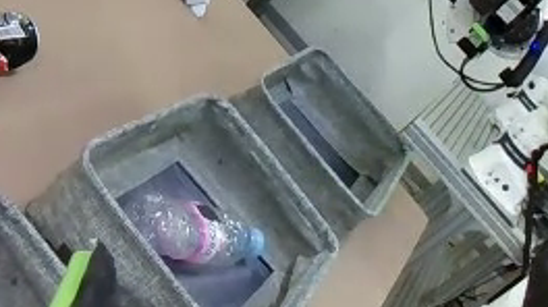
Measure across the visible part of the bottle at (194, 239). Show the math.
True size ≈ 5.5 cm
Edges: (189, 263), (202, 204)
Size in the image = sqrt((202 - 189)^2 + (263 - 204)^2) = 60 px
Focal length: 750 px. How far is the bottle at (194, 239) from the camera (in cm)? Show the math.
Depth = focal length * true size / size in the image = 750 * 5.5 / 60 = 68.8 cm
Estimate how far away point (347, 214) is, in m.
0.874
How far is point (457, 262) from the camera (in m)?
2.731
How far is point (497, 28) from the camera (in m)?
0.891
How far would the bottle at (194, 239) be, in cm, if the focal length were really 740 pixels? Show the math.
Depth = focal length * true size / size in the image = 740 * 5.5 / 60 = 67.8 cm
